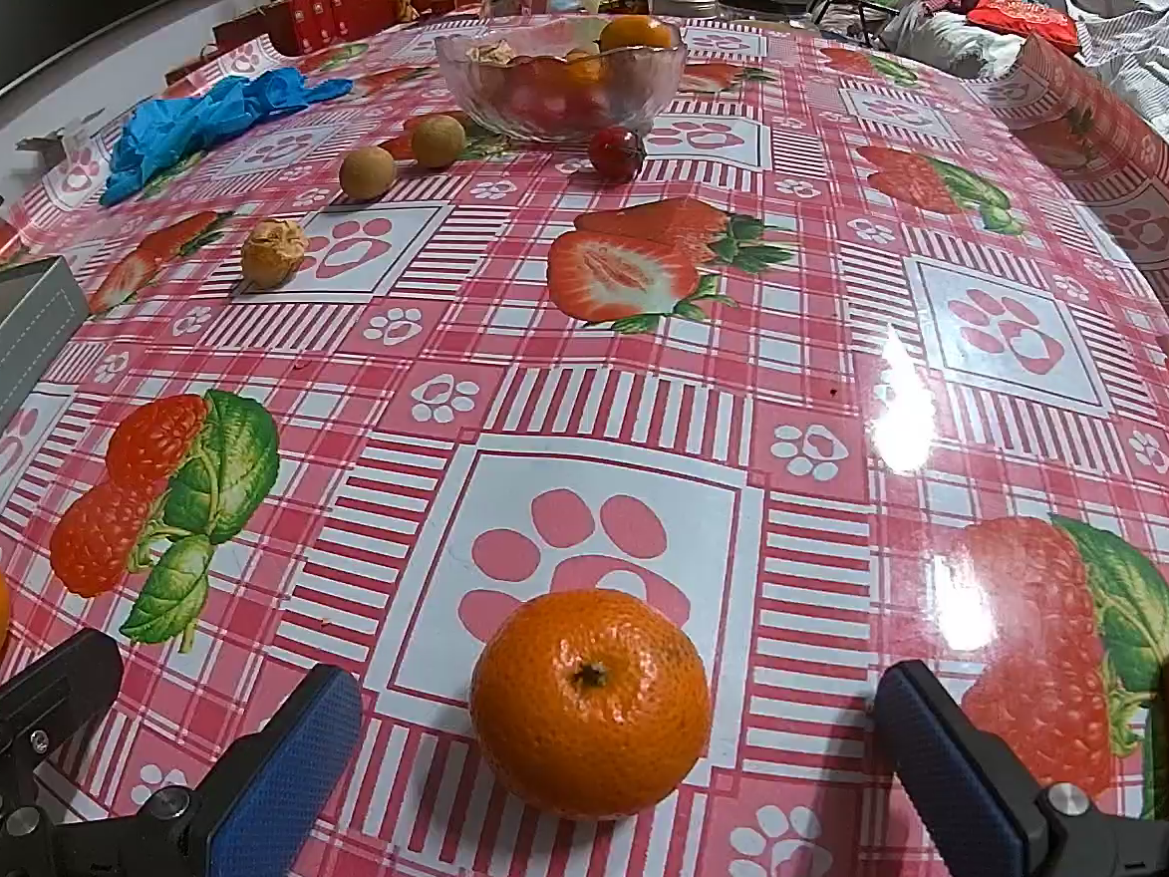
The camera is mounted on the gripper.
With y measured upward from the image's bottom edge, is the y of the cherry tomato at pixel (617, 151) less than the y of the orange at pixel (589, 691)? no
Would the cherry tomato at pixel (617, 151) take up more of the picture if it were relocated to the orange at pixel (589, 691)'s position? yes
